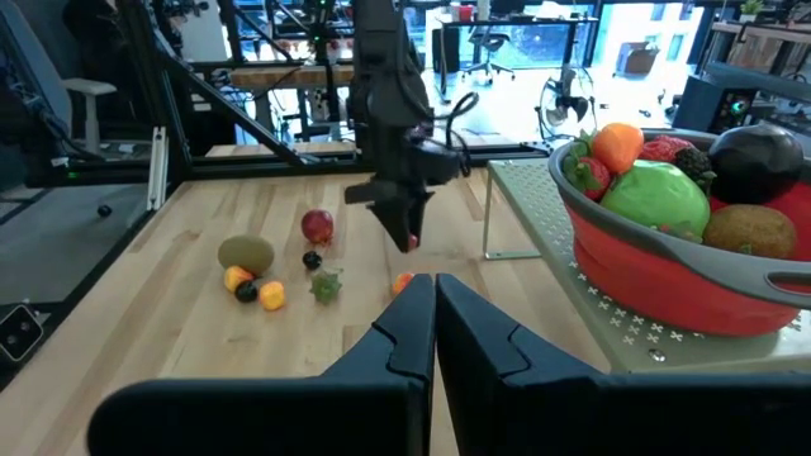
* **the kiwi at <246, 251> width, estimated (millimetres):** 39
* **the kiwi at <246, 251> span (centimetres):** 6.9
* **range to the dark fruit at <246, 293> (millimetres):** 478
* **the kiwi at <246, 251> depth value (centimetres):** 51.1
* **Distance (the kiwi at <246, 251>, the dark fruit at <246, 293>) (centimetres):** 5.9
